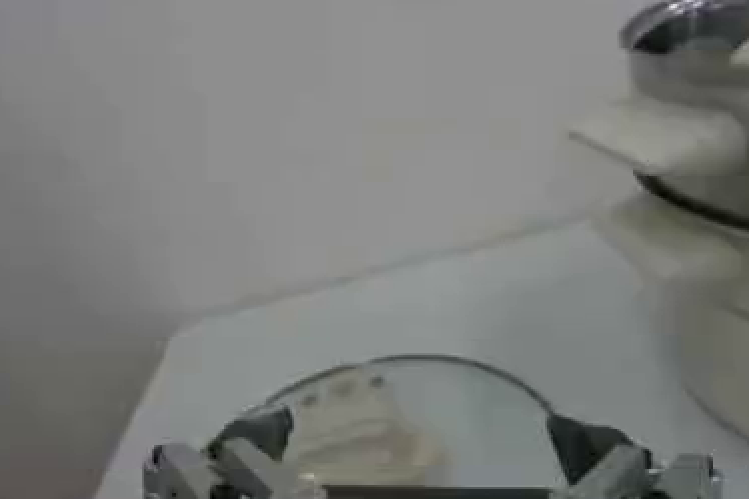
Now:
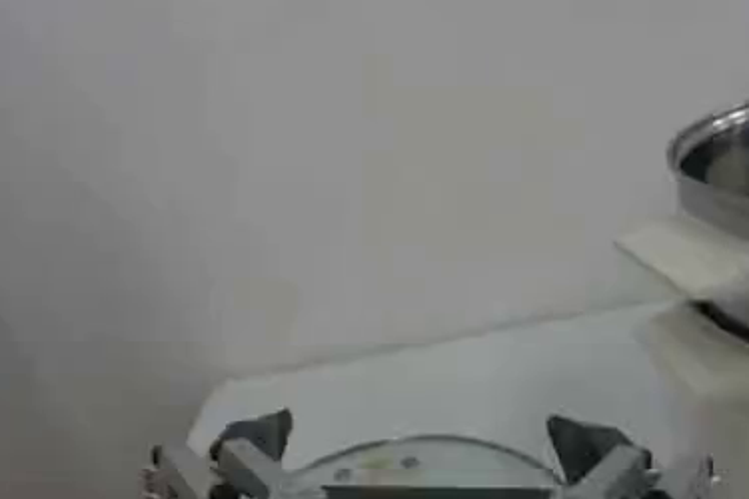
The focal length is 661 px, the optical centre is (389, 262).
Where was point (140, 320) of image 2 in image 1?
[95, 266]
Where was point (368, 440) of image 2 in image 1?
[336, 365]
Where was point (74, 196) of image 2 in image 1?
[12, 139]
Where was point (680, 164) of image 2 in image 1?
[634, 45]
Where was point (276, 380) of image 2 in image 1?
[240, 317]
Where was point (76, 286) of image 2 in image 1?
[24, 235]
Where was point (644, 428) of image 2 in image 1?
[610, 332]
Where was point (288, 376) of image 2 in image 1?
[251, 312]
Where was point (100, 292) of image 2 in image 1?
[50, 240]
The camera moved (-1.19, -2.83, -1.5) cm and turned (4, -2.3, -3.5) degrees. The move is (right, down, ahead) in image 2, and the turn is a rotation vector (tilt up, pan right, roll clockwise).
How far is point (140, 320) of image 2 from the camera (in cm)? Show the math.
Same point in image 1: (95, 266)
Lens distortion: small
Without the rotation = (95, 266) rotated by (-4, 2.3, 3.5) degrees = (125, 295)
Parallax in y = 295 − 320 = -25 px
Pixels from centre = 295 − 262 = 33 px
Depth = (focal length × move down − pixels from centre × move ahead) / parallax = (661 × (-2.83) − 33 × (-1.5)) / (-25) = (-1870.63 − (-49.5)) / (-25) = -1821.13 / (-25) = 72.8 cm
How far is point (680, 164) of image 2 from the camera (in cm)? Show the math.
Same point in image 1: (634, 45)
Lens distortion: small
Without the rotation = (634, 45) rotated by (-4, 2.3, 3.5) degrees = (671, 108)
Parallax in y = 108 − 164 = -56 px
Pixels from centre = 108 − 262 = -154 px
Depth = (focal length × move down − pixels from centre × move ahead) / parallax = (661 × (-2.83) − (-154) × (-1.5)) / (-56) = (-1870.63 − 231) / (-56) = -2101.63 / (-56) = 37.5 cm
